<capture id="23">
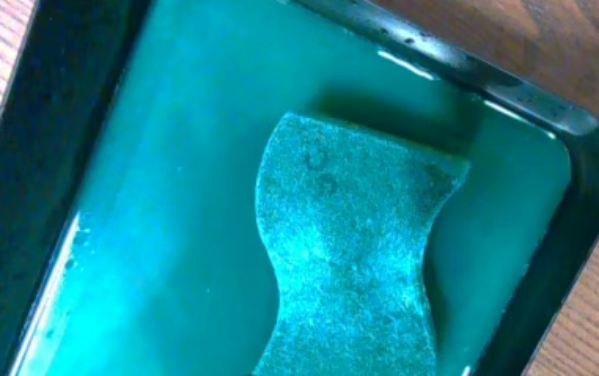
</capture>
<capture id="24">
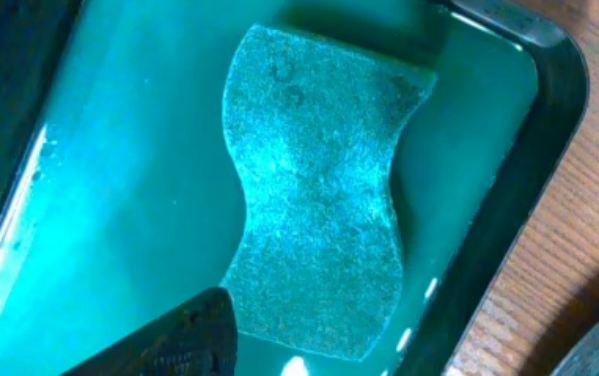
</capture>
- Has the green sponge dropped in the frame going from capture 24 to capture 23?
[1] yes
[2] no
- [1]
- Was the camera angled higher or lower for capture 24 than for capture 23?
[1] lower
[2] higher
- [1]
